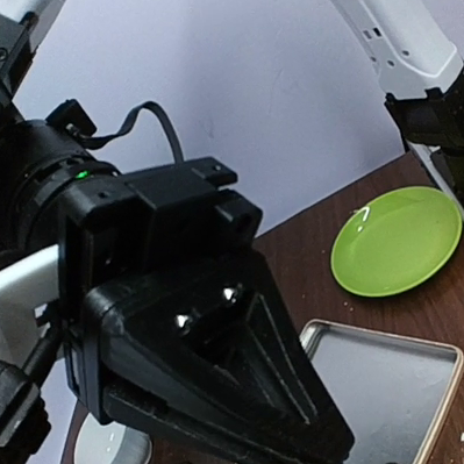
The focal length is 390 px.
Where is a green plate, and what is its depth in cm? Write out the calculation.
Pixel: (398, 240)
Opposite edges: (336, 282), (455, 202)
Apparent size = √((455 − 336)² + (282 − 202)²) = 143 px
True size ≈ 15.1 cm
Depth = focal length × true size ÷ apparent size = 390 × 15.1 ÷ 143 = 41.2 cm
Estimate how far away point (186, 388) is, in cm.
10.0
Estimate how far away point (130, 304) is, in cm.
10.2
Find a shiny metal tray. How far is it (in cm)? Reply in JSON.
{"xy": [401, 385], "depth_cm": 30.9}
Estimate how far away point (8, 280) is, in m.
0.094
